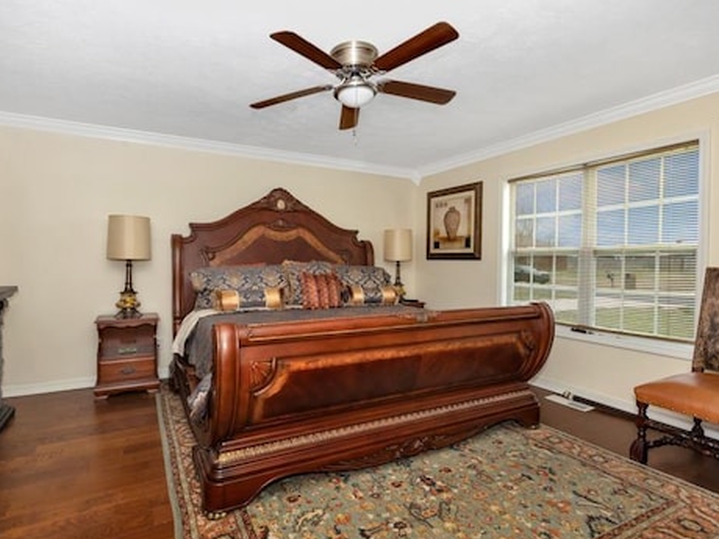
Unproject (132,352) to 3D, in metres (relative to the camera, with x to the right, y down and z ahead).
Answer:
(-1.96, 0.71, 3.36)

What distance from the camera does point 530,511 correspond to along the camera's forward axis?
1.91 meters

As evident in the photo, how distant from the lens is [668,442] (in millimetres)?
2489

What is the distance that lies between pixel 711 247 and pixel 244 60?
3227 mm

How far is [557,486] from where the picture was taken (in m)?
2.13

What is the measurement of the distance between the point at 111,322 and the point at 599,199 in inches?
165

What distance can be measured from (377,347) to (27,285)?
10.4 ft

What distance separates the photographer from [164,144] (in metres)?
3.80

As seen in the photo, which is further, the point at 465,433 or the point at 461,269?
the point at 461,269

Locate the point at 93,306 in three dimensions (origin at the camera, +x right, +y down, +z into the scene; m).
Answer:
(-2.44, 0.34, 3.54)

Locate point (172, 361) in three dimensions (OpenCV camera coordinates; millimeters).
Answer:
(-1733, 852, 3619)

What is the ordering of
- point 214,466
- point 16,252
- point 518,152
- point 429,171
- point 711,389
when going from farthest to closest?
point 429,171, point 518,152, point 16,252, point 711,389, point 214,466

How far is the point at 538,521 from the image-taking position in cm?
184

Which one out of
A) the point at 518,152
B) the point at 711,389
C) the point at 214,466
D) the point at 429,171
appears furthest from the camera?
the point at 429,171

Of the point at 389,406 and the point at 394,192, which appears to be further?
the point at 394,192

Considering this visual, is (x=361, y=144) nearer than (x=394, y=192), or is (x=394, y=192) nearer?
(x=361, y=144)

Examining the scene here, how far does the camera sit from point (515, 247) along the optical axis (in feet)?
13.9

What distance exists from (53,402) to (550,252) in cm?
449

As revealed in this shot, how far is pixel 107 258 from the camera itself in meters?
3.57

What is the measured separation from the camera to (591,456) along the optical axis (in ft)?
8.09

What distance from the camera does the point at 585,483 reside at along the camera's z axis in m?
2.17

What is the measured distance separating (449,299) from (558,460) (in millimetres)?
2545

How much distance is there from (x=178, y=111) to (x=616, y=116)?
342cm
